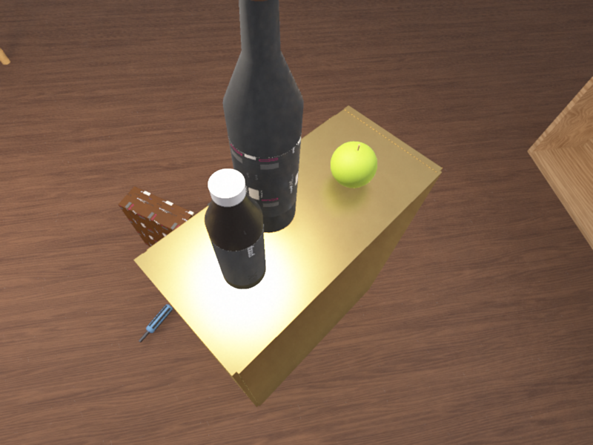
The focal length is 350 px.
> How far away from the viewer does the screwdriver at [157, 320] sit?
Approx. 34.9 in.
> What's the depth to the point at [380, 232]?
Approx. 19.0 in.
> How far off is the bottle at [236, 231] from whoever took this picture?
Approx. 12.6 in.
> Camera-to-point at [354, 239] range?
Approx. 18.7 in.
